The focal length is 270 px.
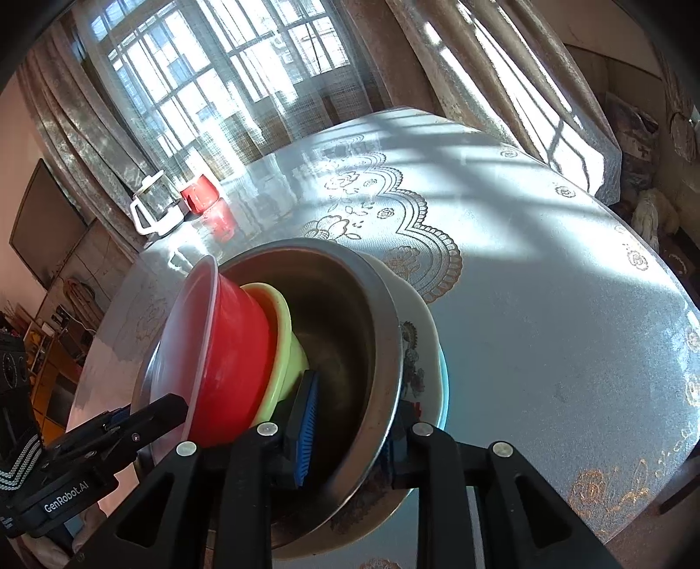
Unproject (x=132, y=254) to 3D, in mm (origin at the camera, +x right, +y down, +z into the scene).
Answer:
(-1139, -278, 1100)

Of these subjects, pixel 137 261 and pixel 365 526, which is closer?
pixel 365 526

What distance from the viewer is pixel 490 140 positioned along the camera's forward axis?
0.339m

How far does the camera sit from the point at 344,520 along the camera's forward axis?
8.6cm

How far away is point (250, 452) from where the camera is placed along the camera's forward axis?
66 mm

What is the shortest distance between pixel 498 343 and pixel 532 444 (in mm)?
71

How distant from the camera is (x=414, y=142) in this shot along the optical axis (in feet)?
1.341

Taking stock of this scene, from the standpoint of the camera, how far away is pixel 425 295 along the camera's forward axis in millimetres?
201

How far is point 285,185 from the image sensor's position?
1.565 ft

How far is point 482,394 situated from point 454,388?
18mm

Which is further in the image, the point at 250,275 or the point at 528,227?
the point at 528,227

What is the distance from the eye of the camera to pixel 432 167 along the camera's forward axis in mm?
327

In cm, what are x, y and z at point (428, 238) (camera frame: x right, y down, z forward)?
(8.0, -6.3, 23.9)

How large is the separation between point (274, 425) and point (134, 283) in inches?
27.28

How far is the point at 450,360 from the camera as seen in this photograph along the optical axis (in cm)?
16.2

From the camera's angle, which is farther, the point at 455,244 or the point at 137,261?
the point at 137,261

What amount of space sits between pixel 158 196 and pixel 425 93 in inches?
36.98

